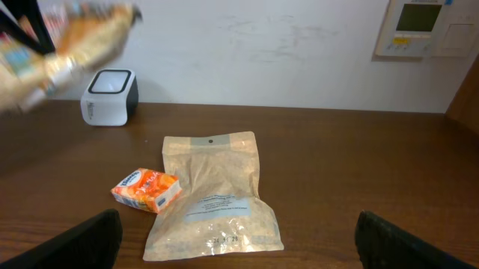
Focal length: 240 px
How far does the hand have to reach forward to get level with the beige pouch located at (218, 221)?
0.128 meters ahead.
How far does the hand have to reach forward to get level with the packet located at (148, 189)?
0.172 meters ahead.
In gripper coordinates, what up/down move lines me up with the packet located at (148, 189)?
The up/down offset of the packet located at (148, 189) from the tool axis, in the tool frame, is 0.117 meters down.
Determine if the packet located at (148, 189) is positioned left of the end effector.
Yep
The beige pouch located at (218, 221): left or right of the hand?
Left, as far as I can tell.
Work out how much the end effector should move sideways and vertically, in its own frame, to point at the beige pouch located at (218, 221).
It's 0.021 meters to the left and 0.126 meters down.
